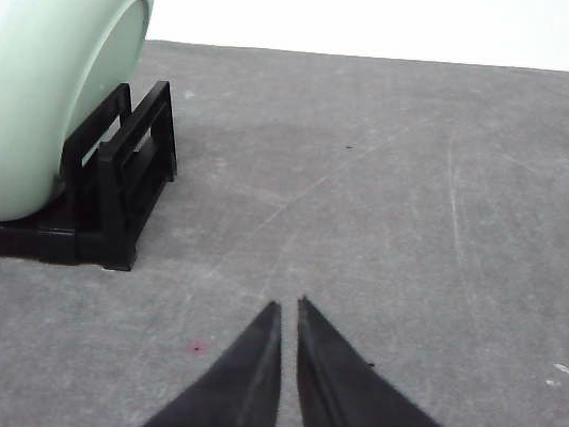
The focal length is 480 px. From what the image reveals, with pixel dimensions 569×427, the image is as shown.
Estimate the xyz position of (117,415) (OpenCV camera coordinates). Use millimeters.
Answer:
(-74, 90, 219)

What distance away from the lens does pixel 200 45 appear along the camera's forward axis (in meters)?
0.66

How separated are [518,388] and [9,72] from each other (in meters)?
0.28

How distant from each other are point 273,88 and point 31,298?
1.201 ft

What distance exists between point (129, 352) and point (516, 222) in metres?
0.28

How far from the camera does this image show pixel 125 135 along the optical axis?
10.80 inches

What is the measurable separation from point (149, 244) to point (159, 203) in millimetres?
48

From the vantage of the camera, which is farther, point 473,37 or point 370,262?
point 473,37

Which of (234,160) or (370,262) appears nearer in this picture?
(370,262)

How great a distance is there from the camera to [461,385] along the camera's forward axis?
24.2 centimetres

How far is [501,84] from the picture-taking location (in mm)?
611

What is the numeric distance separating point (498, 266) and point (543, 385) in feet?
0.30

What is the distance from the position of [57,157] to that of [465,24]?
1.908 feet

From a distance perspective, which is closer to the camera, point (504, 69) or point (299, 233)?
point (299, 233)

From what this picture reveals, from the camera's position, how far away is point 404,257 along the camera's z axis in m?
0.32

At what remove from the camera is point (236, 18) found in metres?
0.66

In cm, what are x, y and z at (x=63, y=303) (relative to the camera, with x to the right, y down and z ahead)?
(-12.2, 5.0, 27.0)

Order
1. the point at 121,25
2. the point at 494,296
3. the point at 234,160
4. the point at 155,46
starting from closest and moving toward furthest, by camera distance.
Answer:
the point at 121,25 → the point at 494,296 → the point at 234,160 → the point at 155,46

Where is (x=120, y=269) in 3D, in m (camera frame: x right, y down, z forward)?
(-0.099, 0.034, 0.294)

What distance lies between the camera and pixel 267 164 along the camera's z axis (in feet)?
1.34

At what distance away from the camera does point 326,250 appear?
32.1 cm

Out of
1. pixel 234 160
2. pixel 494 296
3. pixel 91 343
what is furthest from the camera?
pixel 234 160

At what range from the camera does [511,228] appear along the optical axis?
13.96 inches
